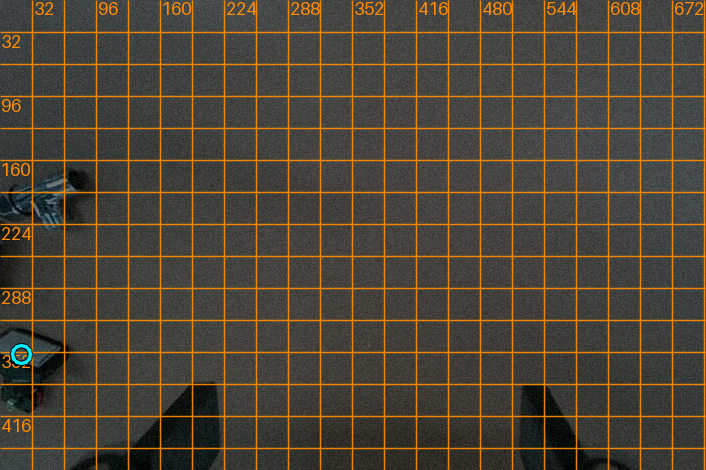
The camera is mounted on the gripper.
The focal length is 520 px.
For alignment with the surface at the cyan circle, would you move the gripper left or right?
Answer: I'm going with left.
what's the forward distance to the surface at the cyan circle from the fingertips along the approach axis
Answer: 21.8 cm ahead.
